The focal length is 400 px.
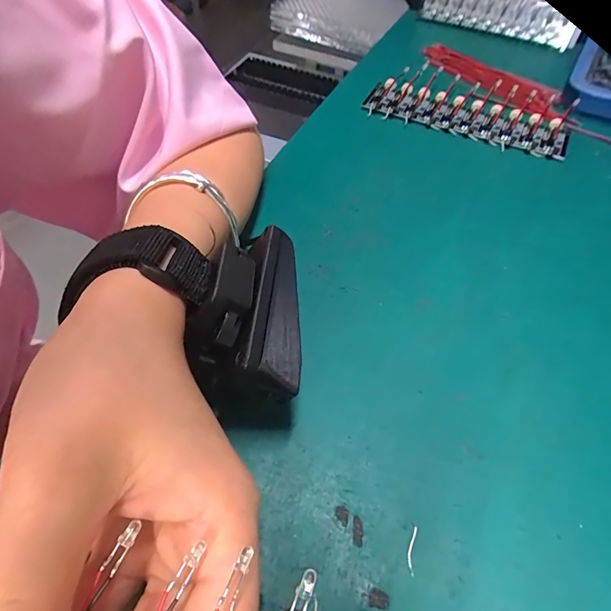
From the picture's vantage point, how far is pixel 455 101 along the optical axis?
0.351m

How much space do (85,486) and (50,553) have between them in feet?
0.044

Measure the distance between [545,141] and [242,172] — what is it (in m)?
0.254

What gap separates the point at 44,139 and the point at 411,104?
0.986 ft

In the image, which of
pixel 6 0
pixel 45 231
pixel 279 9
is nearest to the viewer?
pixel 6 0

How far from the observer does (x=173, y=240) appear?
150 millimetres

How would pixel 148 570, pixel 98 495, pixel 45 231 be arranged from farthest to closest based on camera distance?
1. pixel 45 231
2. pixel 148 570
3. pixel 98 495

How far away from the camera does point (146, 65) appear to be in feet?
0.623

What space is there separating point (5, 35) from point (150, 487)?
6.66 inches

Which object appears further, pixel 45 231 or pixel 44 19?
pixel 45 231

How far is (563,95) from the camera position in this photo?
1.166 feet

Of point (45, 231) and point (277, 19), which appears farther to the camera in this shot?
point (277, 19)

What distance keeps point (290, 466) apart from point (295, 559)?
0.110ft

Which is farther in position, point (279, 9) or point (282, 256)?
point (279, 9)

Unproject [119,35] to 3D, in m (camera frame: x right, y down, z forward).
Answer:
(-0.080, -0.116, 0.173)

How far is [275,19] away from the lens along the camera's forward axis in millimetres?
1052

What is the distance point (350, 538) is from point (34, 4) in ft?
0.777

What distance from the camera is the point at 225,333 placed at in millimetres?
143

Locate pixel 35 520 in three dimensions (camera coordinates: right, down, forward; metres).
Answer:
(-0.057, 0.045, 0.085)

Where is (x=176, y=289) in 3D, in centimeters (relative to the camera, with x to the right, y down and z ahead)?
(-4.4, -0.5, 13.8)

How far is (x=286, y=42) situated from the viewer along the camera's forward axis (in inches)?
41.42

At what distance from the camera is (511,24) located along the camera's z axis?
48.3 cm

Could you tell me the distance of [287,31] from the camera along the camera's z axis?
1.067 meters
